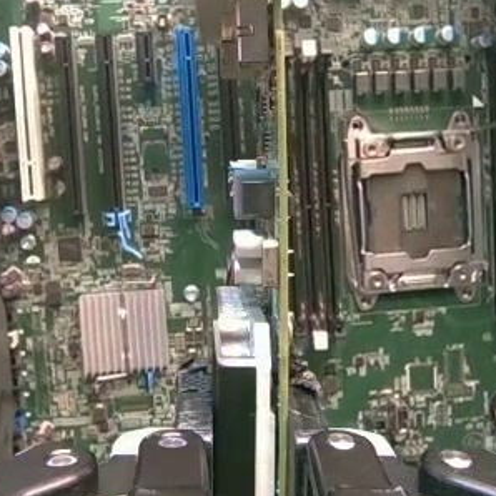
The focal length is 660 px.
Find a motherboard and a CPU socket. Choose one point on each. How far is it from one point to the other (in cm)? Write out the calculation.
Motherboard: pixel (120, 157), depth ≈ 33.8 cm
CPU socket: pixel (411, 223), depth ≈ 34.8 cm
Gap in the image plane ≈ 15.7 cm
Depth gap = 34.8 − 33.8 = 1.0 cm
Distance = √(gap in the image plane² + depth gap²) = √(15.7² + 1.0²) = 15.7 cm
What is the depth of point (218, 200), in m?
0.343
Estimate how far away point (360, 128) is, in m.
0.345
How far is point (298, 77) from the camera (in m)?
0.337
